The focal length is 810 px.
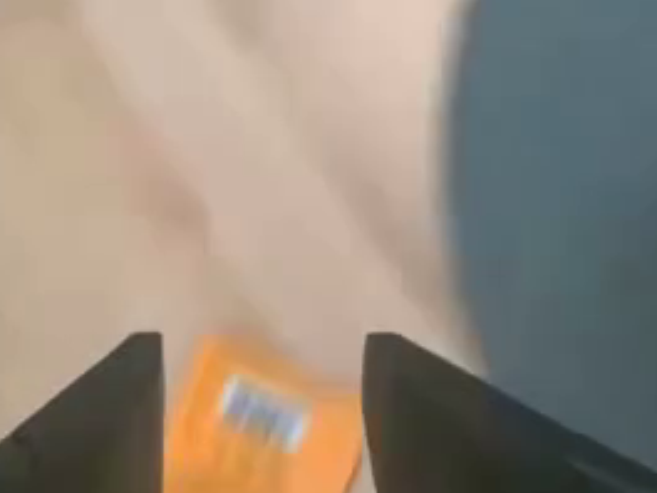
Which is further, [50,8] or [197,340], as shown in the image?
[50,8]

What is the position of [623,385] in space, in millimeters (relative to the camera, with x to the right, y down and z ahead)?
(78, 37, 233)

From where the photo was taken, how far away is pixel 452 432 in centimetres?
8.2

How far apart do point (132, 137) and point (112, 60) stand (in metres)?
0.036

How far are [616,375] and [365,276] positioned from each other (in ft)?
0.252

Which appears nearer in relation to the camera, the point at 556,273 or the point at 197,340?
the point at 556,273

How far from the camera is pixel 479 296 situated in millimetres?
249

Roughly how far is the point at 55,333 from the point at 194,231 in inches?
2.84

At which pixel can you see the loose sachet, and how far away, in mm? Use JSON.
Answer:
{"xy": [261, 462], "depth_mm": 264}

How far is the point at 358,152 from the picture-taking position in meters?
0.271

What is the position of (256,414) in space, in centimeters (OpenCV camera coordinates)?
(-2.5, 5.6, 26.7)

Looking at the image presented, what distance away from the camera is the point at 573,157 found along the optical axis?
24.6 cm

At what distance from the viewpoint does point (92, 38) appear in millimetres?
320

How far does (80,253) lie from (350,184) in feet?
0.368

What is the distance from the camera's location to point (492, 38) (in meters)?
0.260

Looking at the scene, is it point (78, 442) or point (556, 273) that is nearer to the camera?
point (78, 442)

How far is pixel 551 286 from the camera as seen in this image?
243mm

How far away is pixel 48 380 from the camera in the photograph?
0.303 m
